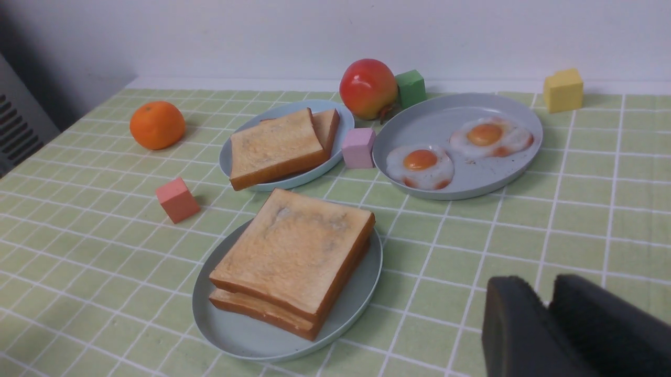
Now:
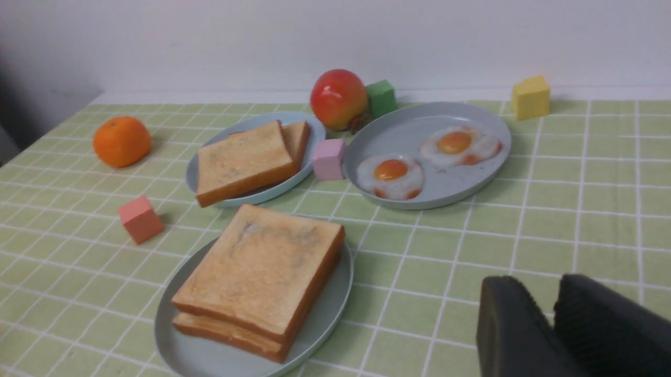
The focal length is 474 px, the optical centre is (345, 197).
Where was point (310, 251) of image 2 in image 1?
[341, 235]
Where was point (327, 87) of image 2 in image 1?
[356, 76]
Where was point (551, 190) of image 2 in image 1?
[582, 185]
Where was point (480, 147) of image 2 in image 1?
[512, 139]
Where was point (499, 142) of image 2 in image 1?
[530, 135]
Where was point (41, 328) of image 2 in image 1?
[83, 300]
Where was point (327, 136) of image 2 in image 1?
[356, 125]
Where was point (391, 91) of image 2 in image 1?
[420, 81]
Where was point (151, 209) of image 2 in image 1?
[187, 191]
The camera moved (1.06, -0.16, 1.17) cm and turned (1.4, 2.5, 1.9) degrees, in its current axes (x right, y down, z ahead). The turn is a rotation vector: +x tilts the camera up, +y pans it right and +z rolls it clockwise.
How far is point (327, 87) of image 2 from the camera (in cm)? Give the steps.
Same point in image 1: (356, 76)
Lens distortion: small
With the camera's turn undone = (356, 76) rotated by (-1.4, -2.5, -1.9) degrees = (332, 88)
Disparity in x = 332 - 327 = 5 px, too small to triangulate
Depth by eye ≈ 59.1 cm
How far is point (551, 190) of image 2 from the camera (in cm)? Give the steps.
Same point in image 1: (582, 185)
Lens distortion: small
With the camera's turn undone = (582, 185) rotated by (-1.4, -2.5, -1.9) degrees = (556, 189)
Disparity in x = 556 - 551 = 5 px, too small to triangulate
Depth by eye ≈ 46.3 cm
